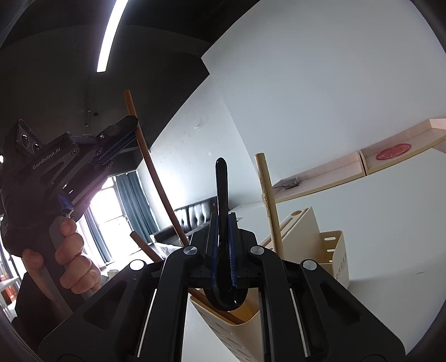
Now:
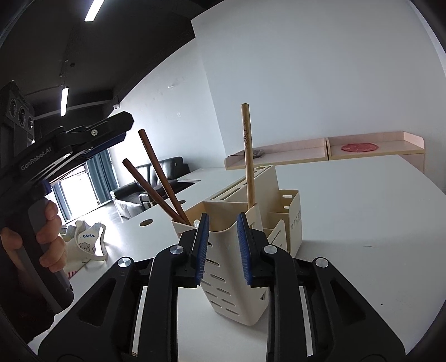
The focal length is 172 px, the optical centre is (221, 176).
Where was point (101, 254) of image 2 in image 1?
hidden
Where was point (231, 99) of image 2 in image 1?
[255, 130]
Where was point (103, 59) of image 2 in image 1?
[125, 107]
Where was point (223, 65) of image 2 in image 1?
[243, 97]
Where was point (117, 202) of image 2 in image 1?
[158, 245]
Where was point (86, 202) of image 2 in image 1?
[126, 246]
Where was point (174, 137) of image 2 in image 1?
[209, 177]
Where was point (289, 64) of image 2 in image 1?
[305, 82]
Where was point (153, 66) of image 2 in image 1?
[176, 109]
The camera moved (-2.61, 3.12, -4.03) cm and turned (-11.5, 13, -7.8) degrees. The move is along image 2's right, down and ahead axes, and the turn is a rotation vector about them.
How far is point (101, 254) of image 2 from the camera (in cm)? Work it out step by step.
In image 1: hidden, so can't triangulate
Depth: about 40.3 cm
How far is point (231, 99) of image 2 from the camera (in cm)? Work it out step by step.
In image 1: (255, 130)
Lens distortion: too large to triangulate
Depth: about 162.3 cm
